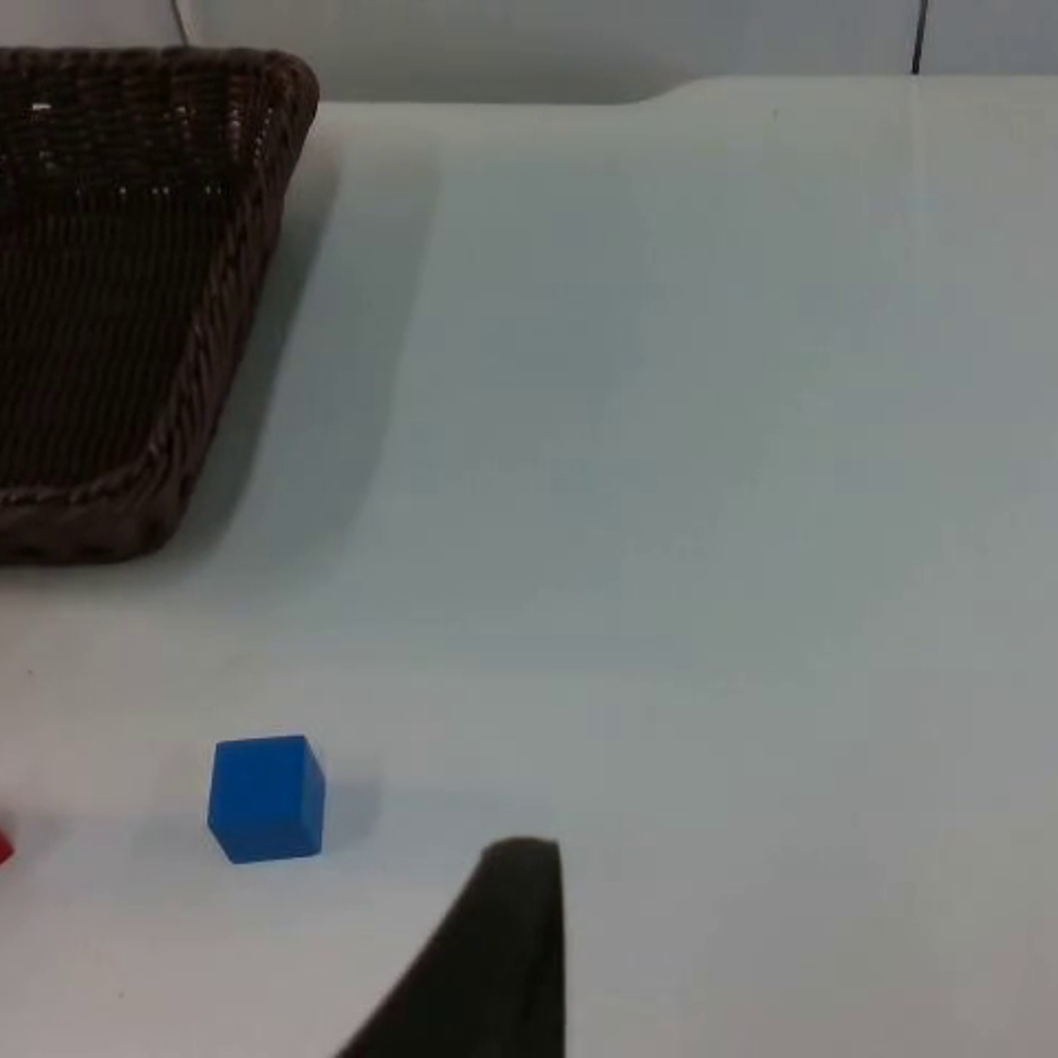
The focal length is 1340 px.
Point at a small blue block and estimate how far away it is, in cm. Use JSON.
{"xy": [270, 796], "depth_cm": 41.7}
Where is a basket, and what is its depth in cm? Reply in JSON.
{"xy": [223, 289], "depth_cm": 53.5}
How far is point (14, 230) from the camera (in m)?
0.653
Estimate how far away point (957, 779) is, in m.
0.443
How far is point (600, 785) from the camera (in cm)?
44.7
